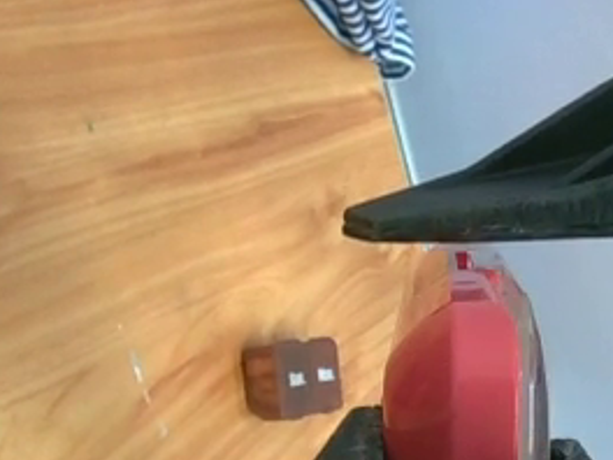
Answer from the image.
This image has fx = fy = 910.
I'd like to know which is nearer the camera: pixel x=440, y=384 or pixel x=261, y=128.
A: pixel x=261, y=128
B: pixel x=440, y=384

B

Distance of pixel x=440, y=384 relative to pixel x=560, y=228?
A: 48 mm
B: 30 mm
C: 18 mm
D: 11 mm

A

Camera distance of pixel x=553, y=249?
A: 698 mm
B: 1452 mm

A

Please report the distance between the lens and pixel x=356, y=347.
A: 559 mm
B: 1063 mm

A

How much farther from the camera is pixel x=597, y=61 than pixel x=560, y=228?
A: 1074 mm
B: 343 mm
C: 734 mm
D: 502 mm

D

Find the depth of pixel x=340, y=124.
A: 2453 mm
B: 1521 mm
C: 943 mm
D: 584 mm

D

